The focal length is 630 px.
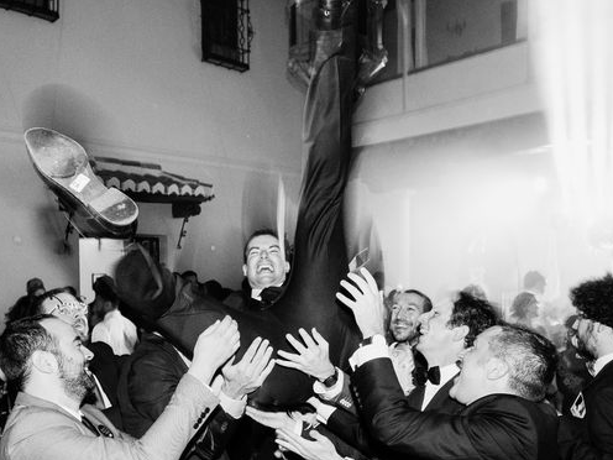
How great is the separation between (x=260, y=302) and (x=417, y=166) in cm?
690

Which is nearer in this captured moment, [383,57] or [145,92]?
[383,57]

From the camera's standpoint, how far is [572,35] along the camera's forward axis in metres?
8.18

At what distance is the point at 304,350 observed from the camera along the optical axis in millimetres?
2014

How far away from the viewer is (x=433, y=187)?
1109 centimetres

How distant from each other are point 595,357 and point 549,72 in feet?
22.1

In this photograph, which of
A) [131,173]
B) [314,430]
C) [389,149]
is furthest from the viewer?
[389,149]

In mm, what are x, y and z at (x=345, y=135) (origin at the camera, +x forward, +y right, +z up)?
(2227, 137, 332)

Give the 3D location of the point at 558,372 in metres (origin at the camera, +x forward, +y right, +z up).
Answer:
(3.63, 1.45, -0.82)

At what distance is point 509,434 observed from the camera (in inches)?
62.7

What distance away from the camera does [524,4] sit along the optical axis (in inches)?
343

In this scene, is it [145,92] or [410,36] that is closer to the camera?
[145,92]

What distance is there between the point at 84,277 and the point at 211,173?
2.64m

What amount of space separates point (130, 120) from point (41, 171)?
6.73 meters

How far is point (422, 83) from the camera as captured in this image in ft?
32.9

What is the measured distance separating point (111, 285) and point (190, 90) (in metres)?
7.63

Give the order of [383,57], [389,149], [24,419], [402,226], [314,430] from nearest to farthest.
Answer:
1. [24,419]
2. [314,430]
3. [383,57]
4. [389,149]
5. [402,226]

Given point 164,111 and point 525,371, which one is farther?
point 164,111

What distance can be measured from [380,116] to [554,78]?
308 cm

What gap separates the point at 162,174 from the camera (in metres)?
8.03

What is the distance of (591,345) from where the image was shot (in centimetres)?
243

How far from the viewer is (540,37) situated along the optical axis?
331 inches

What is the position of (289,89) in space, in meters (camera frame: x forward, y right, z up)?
(10.56, -0.28, 2.33)
